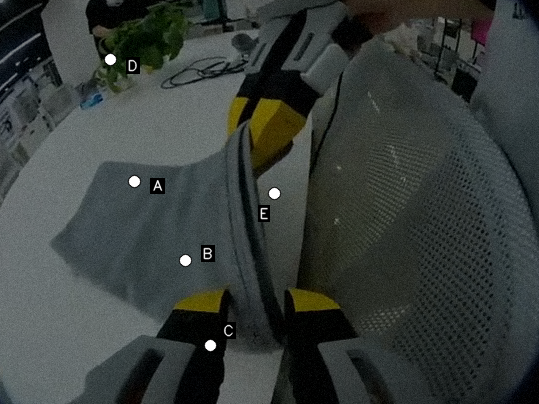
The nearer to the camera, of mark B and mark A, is mark B.
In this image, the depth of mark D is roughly 0.41 m.
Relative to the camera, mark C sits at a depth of 0.06 m.
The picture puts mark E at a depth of 0.26 m.
